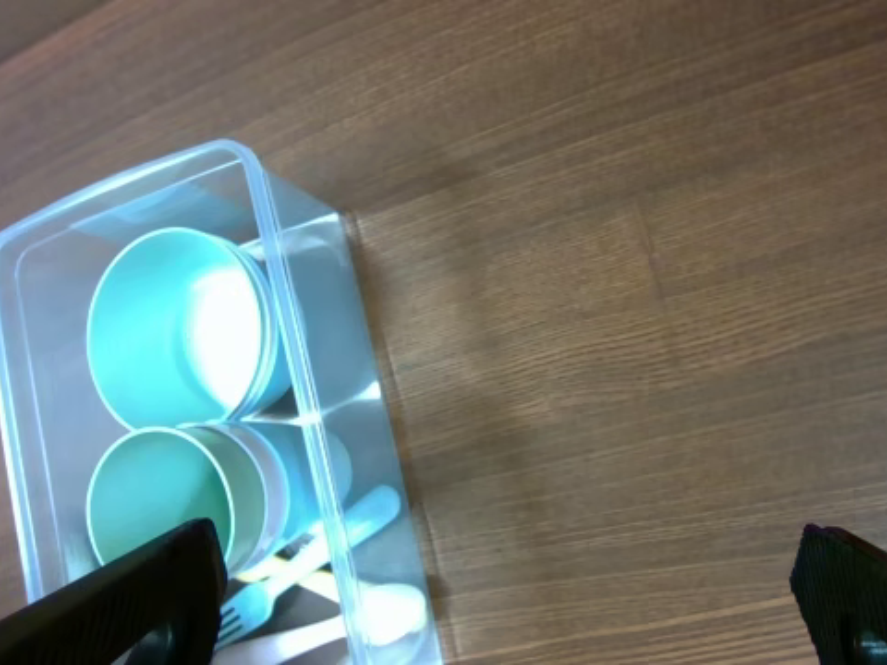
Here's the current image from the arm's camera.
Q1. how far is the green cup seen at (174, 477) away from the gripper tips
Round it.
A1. 26 centimeters

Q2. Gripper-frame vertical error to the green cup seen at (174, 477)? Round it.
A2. down: 11 centimeters

